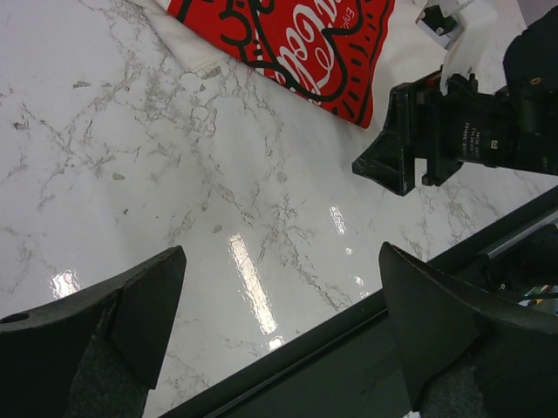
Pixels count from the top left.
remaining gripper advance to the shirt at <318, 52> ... 31.9 centimeters.
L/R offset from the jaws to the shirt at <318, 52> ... Right by 4.4 centimeters.
